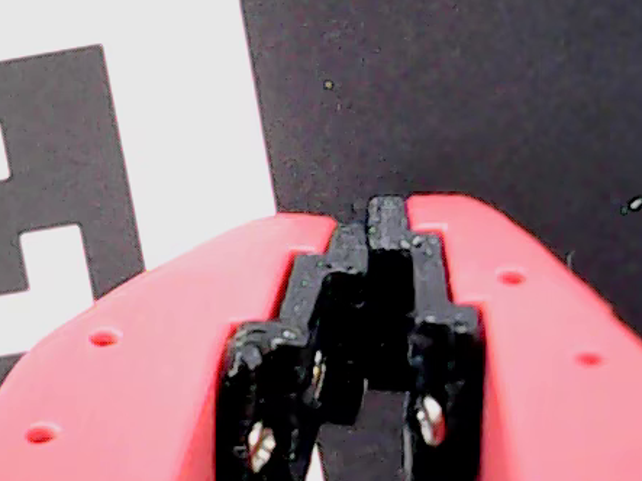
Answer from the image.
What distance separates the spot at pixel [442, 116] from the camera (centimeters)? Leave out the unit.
8

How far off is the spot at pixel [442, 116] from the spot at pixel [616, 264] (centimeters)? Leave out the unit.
2

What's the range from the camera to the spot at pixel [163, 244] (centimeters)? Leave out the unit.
8

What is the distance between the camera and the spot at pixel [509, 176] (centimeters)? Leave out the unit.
8

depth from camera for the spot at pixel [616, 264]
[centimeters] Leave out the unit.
8

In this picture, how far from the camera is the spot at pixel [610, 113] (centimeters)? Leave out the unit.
8

